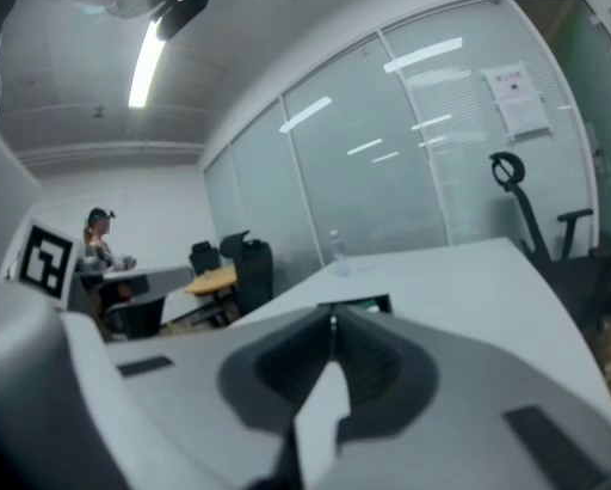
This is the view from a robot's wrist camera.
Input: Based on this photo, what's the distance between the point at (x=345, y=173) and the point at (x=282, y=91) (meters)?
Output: 1.15 metres
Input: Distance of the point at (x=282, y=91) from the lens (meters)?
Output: 1.44 metres
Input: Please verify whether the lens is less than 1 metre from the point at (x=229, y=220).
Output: No
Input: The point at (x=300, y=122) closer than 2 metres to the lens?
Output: Yes
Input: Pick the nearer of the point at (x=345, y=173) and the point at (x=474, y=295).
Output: The point at (x=474, y=295)
